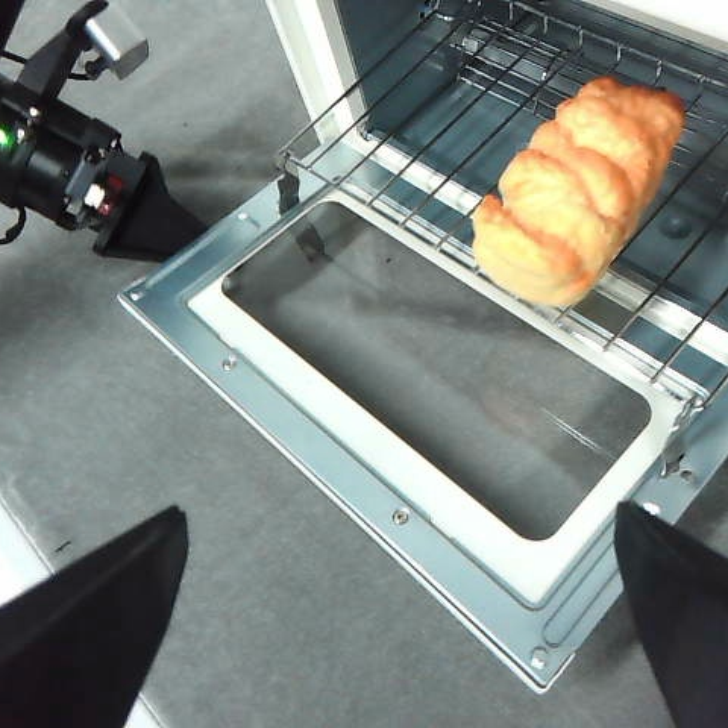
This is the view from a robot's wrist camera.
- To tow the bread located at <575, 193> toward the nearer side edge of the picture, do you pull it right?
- yes
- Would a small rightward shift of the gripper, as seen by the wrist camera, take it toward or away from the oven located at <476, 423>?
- toward
